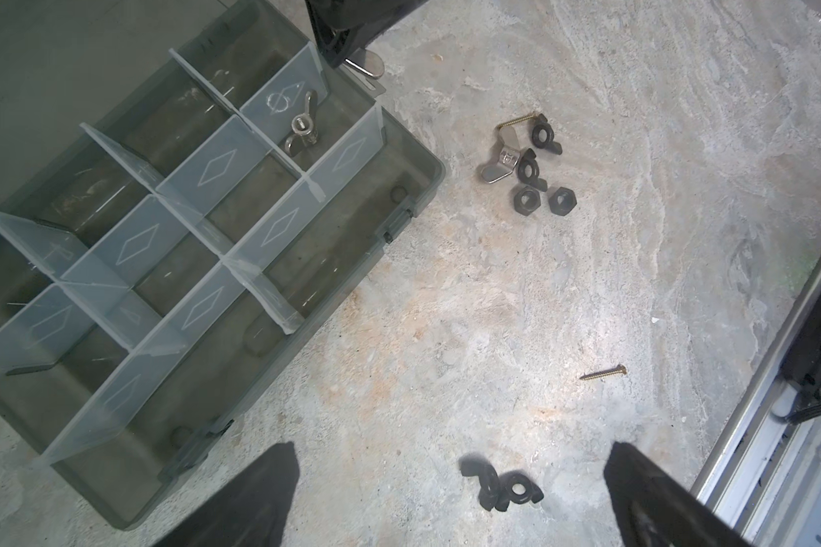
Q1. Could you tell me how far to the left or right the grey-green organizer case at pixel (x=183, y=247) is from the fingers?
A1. Left by 213 mm.

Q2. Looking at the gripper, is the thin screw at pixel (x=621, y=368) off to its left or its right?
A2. Right.

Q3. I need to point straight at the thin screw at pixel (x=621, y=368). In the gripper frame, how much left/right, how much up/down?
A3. Right by 152 mm and down by 115 mm.

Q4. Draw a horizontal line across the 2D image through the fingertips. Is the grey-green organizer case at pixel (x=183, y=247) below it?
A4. No.

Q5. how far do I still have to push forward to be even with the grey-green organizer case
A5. About 188 mm.

